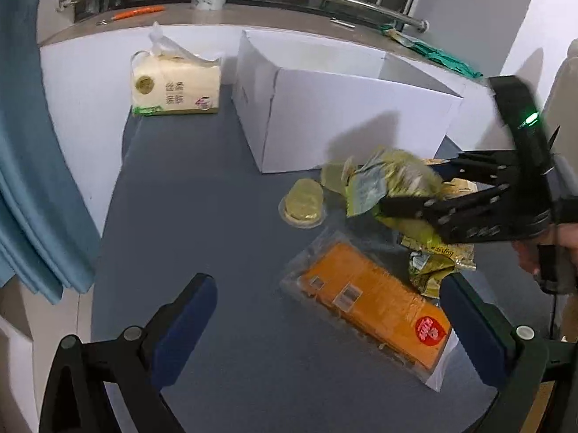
(1) Reading the image from its left edge, does the orange pack at 370,301 come later than the tissue pack at 174,89? Answer in JSON.
Solution: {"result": "yes"}
(2) If the image were flipped vertically, which would be further left, the tissue pack at 174,89 or the jelly cup? Answer in JSON.
Solution: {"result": "the tissue pack"}
(3) If a point cloud filter discards everything beyond a cutoff distance, which of the tissue pack at 174,89 or the orange pack at 370,301 could survive while the other is cut? Answer in JSON.
Solution: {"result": "the orange pack"}
